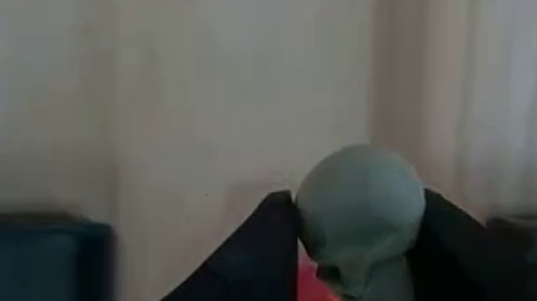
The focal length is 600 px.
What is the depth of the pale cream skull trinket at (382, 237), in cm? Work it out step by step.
Real size ≈ 2.0 cm
Edge pixels: (320, 271), (422, 216)
Size in the image = √((422 - 320)² + (271 - 216)²) = 116 px
Depth = focal length · real size / size in the image = 600 · 2.0 / 116 = 10.3 cm
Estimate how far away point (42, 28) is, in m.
0.232
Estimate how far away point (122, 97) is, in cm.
24.3
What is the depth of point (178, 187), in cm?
25.5
